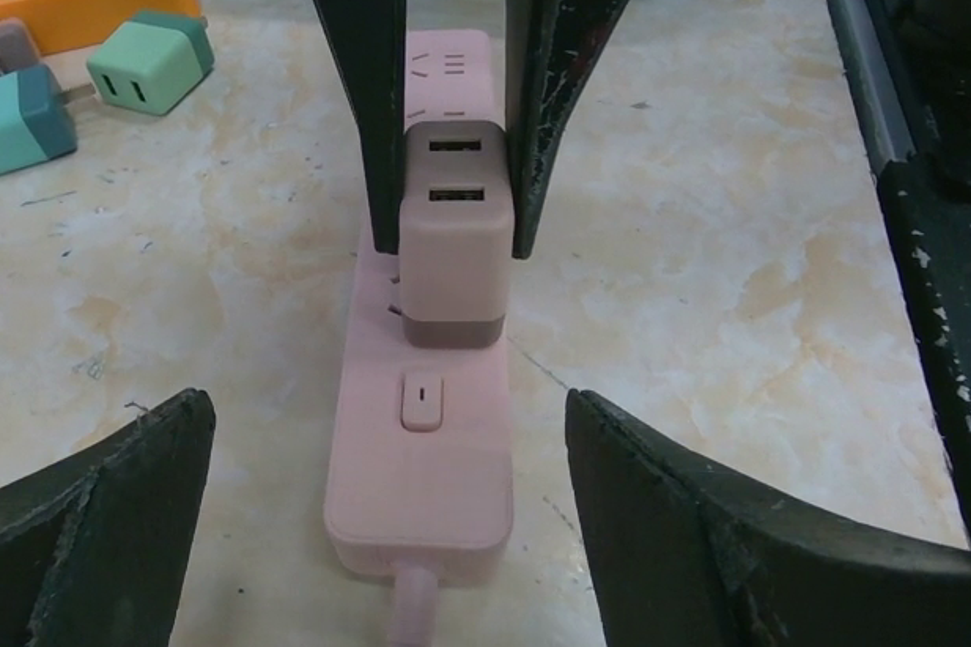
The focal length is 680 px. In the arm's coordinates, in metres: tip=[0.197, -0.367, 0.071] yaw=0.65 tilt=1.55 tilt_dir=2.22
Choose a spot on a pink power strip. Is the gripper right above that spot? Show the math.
Pink power strip: at (417, 501)
Spot straight below the gripper: (396, 448)
Gap right in the image ≈ 0.005 m
Gap up in the image ≈ -0.014 m
Image right, in the arm's axes = (cos(yaw), sin(yaw)) = (cos(0.65), sin(0.65)) = (0.796, 0.605)
Image up, in the arm's axes = (-sin(yaw), cos(yaw)) = (-0.605, 0.796)
Move = gap right · image right + gap up · image up = 0.005 · (0.796, 0.605) + (-0.014) · (-0.605, 0.796) = (0.012, -0.008) m
Goal = tip + move = (0.197, -0.367) + (0.012, -0.008) = (0.209, -0.375) m
Length of the move = √(0.012² + (-0.008)²) = 0.014 m
Lined up (within 0.02 m)? 0.014 < 0.02, so yes
